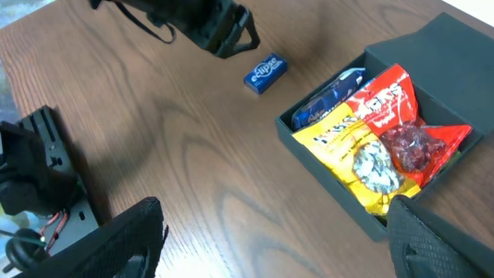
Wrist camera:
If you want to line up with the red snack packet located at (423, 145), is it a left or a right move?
right

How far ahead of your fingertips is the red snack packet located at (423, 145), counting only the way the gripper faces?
26.9 centimeters

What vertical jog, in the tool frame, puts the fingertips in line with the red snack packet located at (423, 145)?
down by 13.5 centimeters

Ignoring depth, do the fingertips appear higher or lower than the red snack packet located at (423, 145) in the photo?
lower

